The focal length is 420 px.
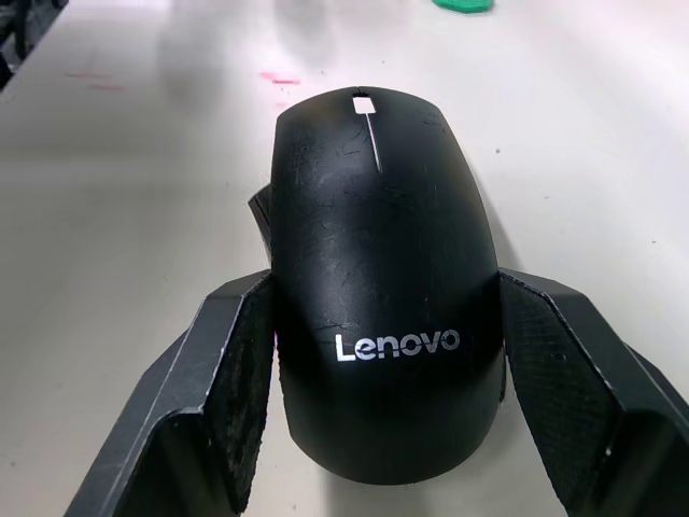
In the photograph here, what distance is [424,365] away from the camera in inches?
3.26

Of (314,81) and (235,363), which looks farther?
(314,81)

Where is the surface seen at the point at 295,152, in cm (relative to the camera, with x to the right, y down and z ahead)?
(-1.3, -2.7, 11.2)

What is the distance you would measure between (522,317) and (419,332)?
0.067 feet

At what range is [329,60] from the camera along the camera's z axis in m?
0.240

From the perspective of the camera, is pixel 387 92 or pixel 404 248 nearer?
pixel 404 248

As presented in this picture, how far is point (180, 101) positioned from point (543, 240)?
182 millimetres

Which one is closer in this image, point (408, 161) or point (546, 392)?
point (546, 392)

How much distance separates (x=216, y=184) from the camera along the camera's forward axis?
0.174 metres

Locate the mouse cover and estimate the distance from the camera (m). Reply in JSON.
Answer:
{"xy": [382, 281], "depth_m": 0.086}

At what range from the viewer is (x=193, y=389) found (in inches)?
2.24

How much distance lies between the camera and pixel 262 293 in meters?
0.085

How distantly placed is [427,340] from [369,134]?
54mm

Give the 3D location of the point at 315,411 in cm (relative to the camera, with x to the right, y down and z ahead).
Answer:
(-0.6, 3.2, 8.6)

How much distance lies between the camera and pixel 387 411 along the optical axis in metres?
0.082

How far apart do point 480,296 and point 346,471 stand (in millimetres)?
47

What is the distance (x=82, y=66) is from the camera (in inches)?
8.86

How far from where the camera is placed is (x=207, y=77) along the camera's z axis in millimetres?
225
